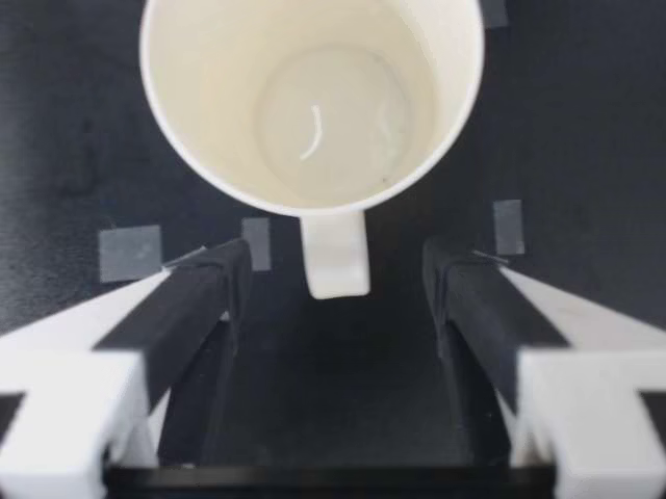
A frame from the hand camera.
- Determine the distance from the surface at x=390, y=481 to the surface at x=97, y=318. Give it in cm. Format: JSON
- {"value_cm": 4.1}
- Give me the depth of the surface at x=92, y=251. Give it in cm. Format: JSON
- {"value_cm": 24.0}
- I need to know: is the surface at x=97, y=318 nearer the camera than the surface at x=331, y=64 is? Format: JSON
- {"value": true}
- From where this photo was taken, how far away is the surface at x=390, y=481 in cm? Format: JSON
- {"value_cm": 6.2}
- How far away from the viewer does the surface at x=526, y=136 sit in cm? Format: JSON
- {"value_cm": 23.2}
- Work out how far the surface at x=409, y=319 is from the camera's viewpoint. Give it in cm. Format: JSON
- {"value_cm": 23.3}
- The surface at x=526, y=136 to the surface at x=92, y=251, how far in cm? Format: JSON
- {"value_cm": 16.0}
